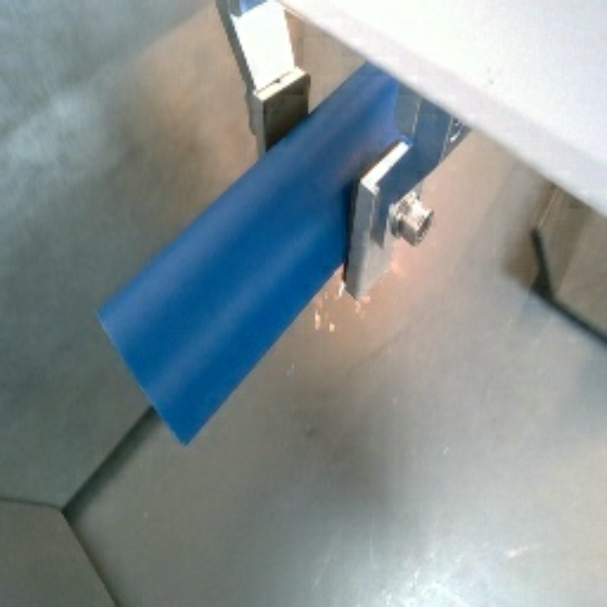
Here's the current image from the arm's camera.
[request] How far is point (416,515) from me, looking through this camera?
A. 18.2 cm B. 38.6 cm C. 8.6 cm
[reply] A.
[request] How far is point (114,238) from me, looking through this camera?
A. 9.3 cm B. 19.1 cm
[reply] B.
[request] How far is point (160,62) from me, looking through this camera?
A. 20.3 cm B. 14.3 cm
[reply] A.
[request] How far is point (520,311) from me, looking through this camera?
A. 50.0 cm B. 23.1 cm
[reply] B.
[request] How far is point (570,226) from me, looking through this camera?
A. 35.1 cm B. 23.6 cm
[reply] B.
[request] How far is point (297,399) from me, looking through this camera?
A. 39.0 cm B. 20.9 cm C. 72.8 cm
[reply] B.
